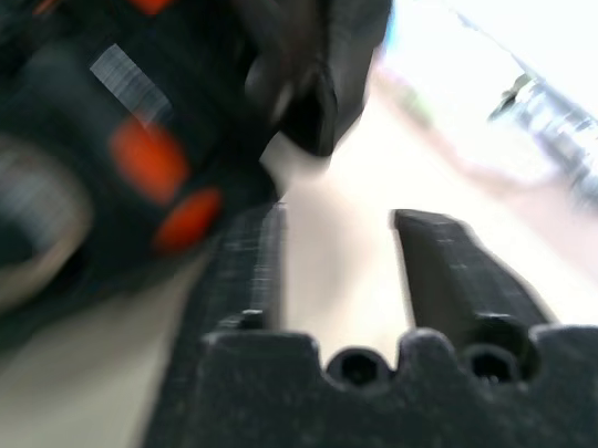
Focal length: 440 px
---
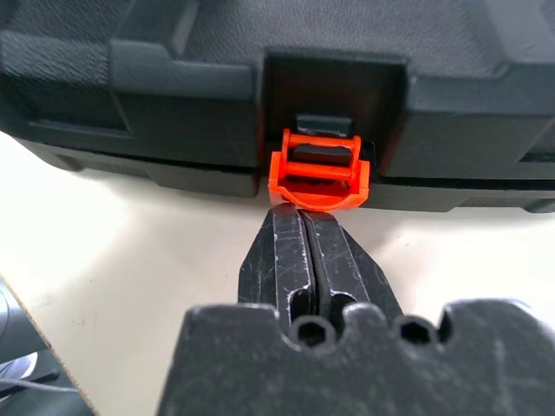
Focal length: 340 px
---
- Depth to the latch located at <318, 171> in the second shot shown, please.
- 0.098 meters
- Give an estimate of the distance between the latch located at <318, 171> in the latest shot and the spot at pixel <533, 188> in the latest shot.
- 0.070 meters
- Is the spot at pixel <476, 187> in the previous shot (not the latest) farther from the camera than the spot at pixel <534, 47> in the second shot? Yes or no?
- yes
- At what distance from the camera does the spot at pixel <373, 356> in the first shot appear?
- 0.068 meters
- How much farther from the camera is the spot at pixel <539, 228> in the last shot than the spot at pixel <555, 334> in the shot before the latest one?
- 0.066 meters
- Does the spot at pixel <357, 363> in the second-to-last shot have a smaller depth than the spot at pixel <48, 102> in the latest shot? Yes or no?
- yes
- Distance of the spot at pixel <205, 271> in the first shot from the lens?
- 0.078 meters
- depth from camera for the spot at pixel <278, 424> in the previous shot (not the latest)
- 0.052 meters
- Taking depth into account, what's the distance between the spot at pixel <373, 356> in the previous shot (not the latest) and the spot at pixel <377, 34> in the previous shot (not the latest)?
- 0.107 meters
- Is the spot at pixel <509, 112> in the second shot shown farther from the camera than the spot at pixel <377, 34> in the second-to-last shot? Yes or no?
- no
